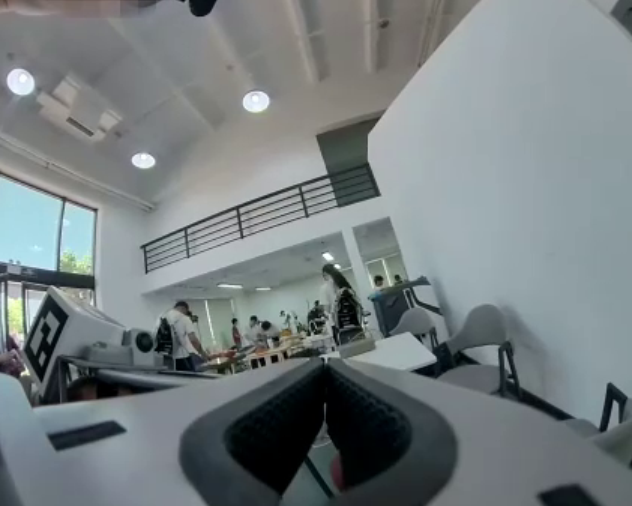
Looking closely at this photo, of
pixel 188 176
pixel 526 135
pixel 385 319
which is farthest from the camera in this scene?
pixel 188 176

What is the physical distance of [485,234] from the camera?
132.8 centimetres

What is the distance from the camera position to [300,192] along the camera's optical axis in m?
4.70

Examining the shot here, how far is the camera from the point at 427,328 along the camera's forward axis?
2.01 meters

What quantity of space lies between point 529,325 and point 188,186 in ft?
21.49

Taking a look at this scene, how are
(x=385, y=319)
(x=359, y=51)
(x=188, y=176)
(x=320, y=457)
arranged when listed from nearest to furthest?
(x=320, y=457), (x=385, y=319), (x=359, y=51), (x=188, y=176)

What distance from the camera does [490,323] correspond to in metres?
1.19

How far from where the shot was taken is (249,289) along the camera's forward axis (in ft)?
21.05

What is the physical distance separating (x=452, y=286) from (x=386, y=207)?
2.44 m

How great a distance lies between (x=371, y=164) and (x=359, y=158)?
2.151 ft

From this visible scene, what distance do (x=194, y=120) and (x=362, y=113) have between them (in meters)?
3.87

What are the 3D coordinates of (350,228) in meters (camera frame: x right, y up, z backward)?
(0.664, 0.465, -4.305)

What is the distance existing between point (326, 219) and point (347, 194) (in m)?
0.70

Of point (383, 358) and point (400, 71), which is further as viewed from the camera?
point (400, 71)

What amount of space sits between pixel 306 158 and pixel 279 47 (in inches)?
94.62

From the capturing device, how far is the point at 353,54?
13.383 ft

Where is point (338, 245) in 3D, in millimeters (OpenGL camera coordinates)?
(508, 170, -5081)

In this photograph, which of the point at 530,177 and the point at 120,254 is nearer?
the point at 530,177

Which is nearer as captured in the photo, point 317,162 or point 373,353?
point 373,353

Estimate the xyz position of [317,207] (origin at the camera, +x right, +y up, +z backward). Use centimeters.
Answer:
(2.8, 93.3, -462.3)

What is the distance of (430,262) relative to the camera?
8.536 feet

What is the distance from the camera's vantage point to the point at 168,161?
5.24 meters

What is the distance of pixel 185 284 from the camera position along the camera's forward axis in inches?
202.33
